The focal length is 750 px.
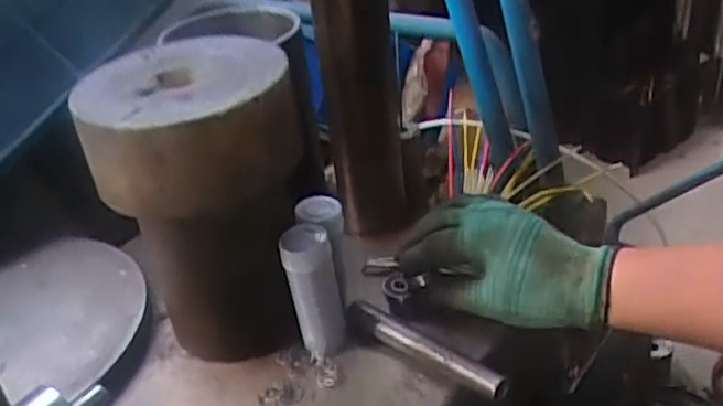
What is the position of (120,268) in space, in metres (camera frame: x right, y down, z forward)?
(-0.216, 0.059, 0.675)

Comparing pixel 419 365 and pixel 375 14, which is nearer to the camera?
pixel 419 365

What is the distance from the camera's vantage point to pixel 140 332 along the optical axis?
23.99 inches

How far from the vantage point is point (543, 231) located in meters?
0.553

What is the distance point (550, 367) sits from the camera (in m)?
0.738

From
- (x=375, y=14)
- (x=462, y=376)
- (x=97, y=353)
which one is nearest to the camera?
(x=462, y=376)

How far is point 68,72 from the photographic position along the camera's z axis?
766 mm

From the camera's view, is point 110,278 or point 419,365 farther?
point 110,278

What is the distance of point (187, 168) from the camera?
471 mm

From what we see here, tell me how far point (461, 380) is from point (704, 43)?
126.4 centimetres

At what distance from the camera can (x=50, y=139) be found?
79.0 cm

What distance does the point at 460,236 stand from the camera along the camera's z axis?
1.871 feet

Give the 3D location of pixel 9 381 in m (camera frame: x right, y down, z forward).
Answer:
(-0.269, 0.136, 0.575)

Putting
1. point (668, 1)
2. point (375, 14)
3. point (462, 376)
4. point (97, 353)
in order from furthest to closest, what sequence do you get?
point (668, 1), point (375, 14), point (97, 353), point (462, 376)

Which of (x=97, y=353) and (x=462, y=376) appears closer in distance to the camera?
(x=462, y=376)

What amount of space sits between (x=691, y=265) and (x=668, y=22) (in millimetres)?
1062

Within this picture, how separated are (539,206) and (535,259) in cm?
29.1

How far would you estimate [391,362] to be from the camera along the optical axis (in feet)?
1.861

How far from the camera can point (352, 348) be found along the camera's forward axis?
584 mm

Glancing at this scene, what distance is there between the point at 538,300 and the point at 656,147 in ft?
4.260

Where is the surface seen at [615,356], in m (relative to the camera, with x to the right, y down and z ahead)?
(0.258, 0.156, 0.765)

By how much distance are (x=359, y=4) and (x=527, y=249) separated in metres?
0.253

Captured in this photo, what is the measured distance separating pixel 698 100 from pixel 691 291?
1273mm
